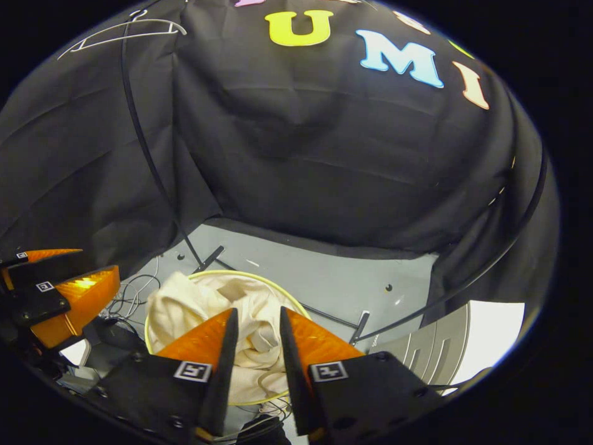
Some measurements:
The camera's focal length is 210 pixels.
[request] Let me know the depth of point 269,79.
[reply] Approximately 50.8 centimetres.
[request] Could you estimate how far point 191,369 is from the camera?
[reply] Approximately 5.2 centimetres.
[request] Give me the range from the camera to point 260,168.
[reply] Approximately 77.9 centimetres.
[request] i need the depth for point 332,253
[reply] Approximately 95.6 centimetres.
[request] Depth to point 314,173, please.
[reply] Approximately 75.9 centimetres.
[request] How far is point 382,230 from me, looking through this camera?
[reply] Approximately 91.4 centimetres.
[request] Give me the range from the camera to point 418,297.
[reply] Approximately 76.6 centimetres.
